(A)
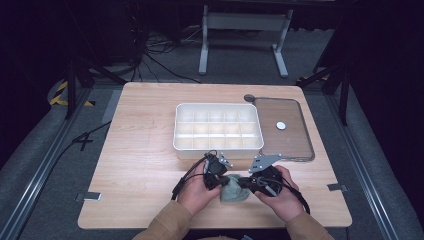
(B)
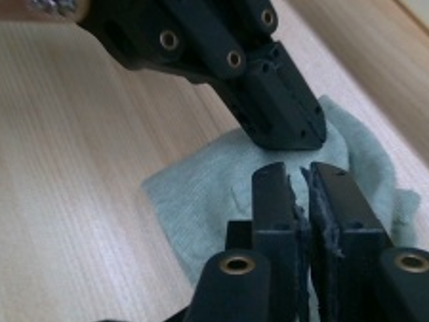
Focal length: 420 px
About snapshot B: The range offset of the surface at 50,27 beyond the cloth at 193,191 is 8.4 cm.
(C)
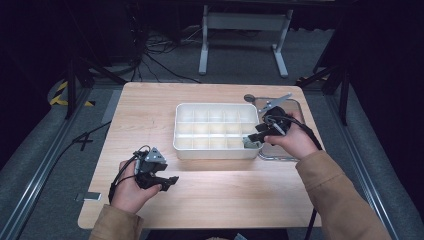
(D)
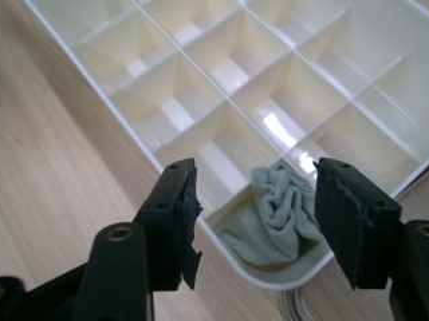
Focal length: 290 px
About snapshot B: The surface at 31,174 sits 18.9 cm from the camera.
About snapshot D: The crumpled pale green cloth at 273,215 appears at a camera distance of 16.8 cm.
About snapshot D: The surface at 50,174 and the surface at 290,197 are 20.3 cm apart.
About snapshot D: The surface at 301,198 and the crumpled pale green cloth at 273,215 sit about 2.1 cm from each other.
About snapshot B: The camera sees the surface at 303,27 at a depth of 19.7 cm.
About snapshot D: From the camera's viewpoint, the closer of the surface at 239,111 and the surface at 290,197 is the surface at 290,197.
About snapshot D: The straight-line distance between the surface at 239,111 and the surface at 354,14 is 13.1 cm.
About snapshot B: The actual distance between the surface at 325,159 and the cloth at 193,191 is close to 4.6 cm.
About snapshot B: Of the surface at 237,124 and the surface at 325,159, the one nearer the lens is the surface at 325,159.
